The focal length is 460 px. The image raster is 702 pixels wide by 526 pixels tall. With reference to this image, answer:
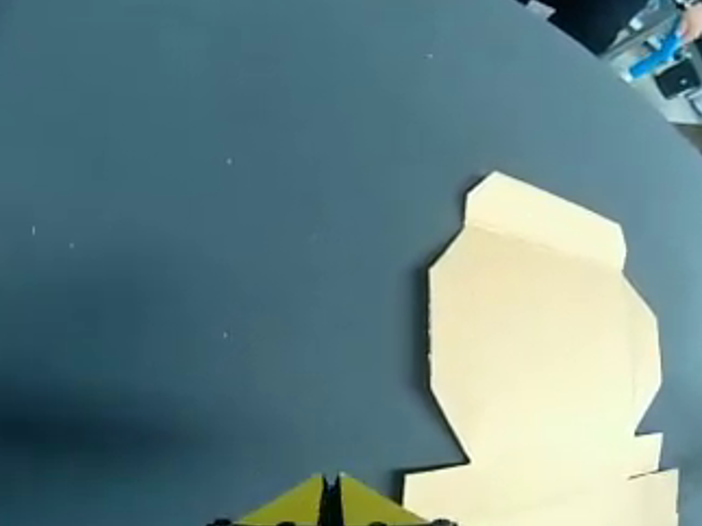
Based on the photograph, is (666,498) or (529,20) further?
(529,20)

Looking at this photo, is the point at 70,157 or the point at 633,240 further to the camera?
the point at 633,240

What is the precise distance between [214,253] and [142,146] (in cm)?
6.7

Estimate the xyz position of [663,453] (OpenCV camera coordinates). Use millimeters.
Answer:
(309, 172, 342)

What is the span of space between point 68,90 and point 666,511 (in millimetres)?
591

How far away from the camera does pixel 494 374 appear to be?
26.2 cm

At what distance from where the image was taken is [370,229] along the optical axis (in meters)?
0.250

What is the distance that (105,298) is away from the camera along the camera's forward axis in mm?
182

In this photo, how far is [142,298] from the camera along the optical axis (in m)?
0.189

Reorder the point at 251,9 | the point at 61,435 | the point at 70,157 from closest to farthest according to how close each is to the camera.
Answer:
the point at 61,435
the point at 70,157
the point at 251,9

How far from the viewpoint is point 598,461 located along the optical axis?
11.51 inches

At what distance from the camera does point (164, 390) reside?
0.600ft

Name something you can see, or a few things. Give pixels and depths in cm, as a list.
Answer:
- box [540,414]: 27.3 cm
- table [51,261]: 17.4 cm

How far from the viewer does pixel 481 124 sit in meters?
0.316

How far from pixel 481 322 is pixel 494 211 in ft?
0.255

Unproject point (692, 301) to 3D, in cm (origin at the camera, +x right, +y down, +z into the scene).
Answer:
(40.1, 3.0, 42.9)

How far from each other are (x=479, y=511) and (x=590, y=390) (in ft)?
0.442

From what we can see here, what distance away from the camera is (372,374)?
8.99 inches
